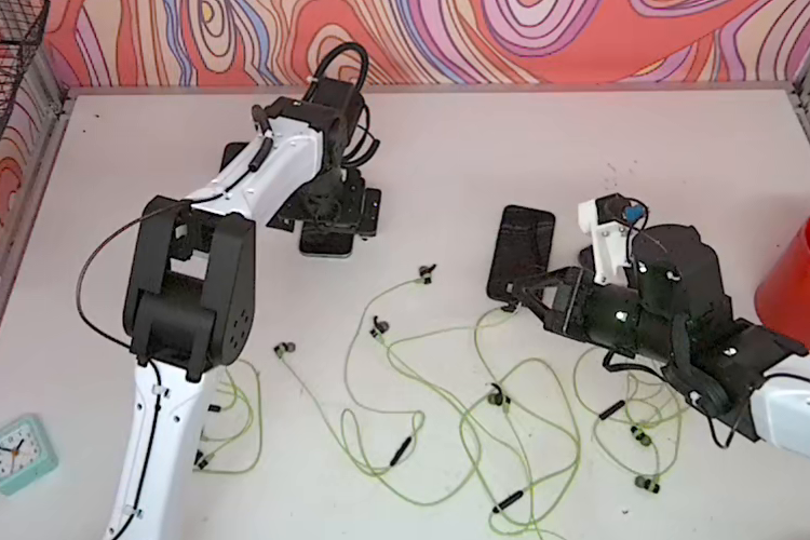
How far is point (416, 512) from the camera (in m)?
0.840
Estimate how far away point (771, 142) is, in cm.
116.5
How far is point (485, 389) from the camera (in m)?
0.921
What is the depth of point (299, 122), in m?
0.795
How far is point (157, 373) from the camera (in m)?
0.642
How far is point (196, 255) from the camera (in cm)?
67.7
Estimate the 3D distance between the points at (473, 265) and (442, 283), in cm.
5.3
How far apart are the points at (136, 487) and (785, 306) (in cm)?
78.5
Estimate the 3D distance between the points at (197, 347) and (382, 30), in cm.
67.2
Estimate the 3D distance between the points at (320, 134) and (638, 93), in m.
0.653
